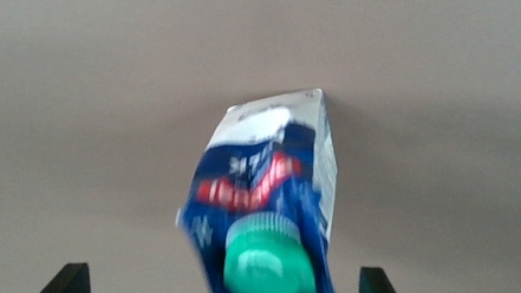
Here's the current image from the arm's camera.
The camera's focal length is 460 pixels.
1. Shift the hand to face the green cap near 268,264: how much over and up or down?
0.6 inches right / 0.2 inches up
